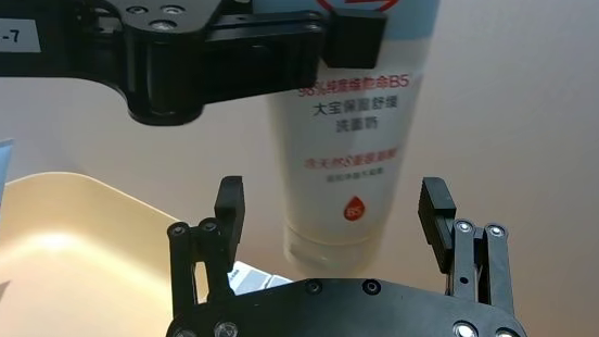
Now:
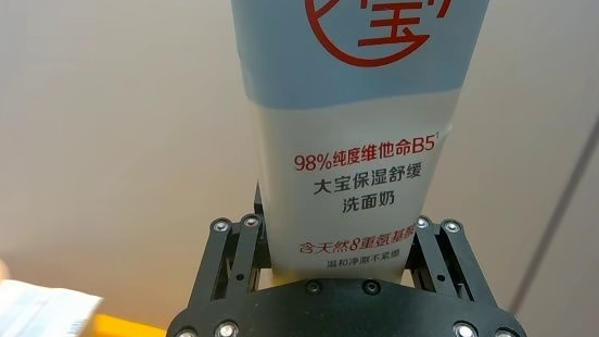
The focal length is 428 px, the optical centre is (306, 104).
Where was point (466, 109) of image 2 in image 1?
out of view
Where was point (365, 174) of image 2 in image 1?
moved
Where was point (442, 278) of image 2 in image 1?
on the gripper
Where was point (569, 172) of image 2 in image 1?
out of view
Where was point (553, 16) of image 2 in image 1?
out of view
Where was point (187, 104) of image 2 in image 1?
hidden
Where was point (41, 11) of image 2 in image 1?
hidden
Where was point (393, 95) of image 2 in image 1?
moved
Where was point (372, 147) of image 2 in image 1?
moved
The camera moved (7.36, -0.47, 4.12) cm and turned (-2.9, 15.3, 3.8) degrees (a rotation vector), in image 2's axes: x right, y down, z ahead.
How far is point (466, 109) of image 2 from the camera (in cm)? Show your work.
Match in image 1: out of view, so can't triangulate
Depth ≈ 31.5 cm
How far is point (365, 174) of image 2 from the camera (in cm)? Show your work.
Match in image 1: it moved, so can't triangulate
Depth ≈ 11.5 cm
